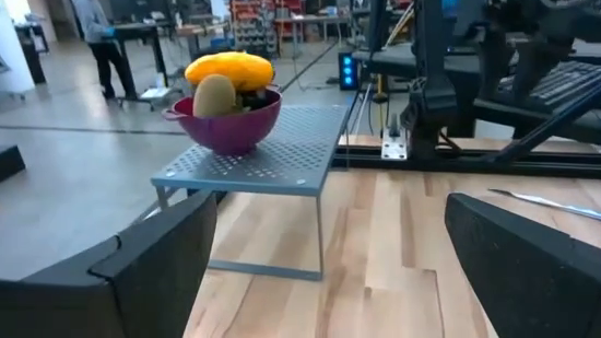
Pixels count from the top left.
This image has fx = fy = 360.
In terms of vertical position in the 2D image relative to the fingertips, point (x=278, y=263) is further down.
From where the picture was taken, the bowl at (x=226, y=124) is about 42.1 centimeters away.
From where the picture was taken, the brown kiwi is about 45.3 centimeters away.
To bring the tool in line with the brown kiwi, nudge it left.
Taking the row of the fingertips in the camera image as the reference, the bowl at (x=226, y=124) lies above it.
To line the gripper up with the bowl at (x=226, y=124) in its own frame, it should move 9.9 centimeters left and 6.6 centimeters down.
